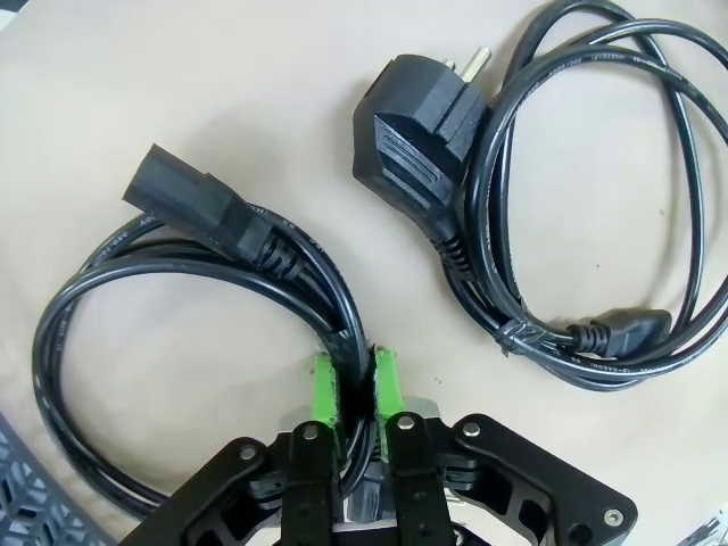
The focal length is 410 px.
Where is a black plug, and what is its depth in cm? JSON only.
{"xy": [418, 116], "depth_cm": 9.7}
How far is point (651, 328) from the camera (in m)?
0.152
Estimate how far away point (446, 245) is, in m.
0.123
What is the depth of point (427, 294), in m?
0.153
